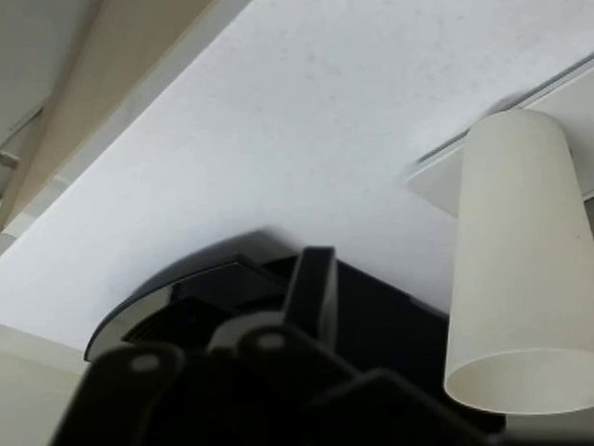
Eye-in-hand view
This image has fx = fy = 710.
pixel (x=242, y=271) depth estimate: 54.1 cm
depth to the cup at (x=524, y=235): 33.2 cm
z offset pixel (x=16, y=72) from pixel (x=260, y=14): 53.1 cm
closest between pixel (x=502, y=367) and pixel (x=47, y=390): pixel (x=502, y=367)
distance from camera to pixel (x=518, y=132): 37.8 cm
